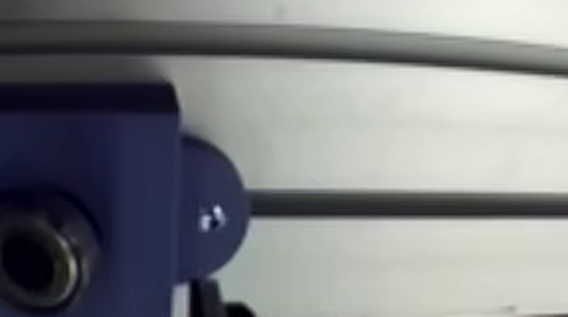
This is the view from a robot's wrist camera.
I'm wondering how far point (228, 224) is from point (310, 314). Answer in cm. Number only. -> 5.1
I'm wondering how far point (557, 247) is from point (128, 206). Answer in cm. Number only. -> 15.5
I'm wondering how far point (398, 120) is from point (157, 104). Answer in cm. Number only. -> 7.5
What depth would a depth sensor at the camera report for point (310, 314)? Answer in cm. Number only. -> 24.6
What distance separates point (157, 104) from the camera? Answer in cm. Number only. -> 19.1
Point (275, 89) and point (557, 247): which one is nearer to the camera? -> point (275, 89)
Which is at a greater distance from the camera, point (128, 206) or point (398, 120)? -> point (398, 120)
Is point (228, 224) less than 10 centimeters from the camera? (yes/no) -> No.
